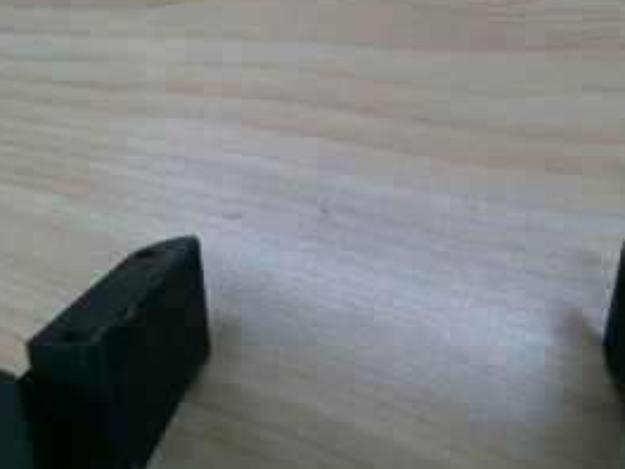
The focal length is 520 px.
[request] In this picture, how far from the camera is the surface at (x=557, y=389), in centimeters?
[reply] Roughly 9.3 cm
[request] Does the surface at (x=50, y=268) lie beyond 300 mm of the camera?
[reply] No
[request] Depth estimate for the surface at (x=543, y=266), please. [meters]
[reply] Roughly 0.106 m
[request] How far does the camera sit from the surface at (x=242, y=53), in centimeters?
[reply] Roughly 14.3 cm
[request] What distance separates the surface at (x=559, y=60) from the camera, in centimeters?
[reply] Roughly 13.4 cm
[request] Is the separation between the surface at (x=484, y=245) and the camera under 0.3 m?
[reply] Yes
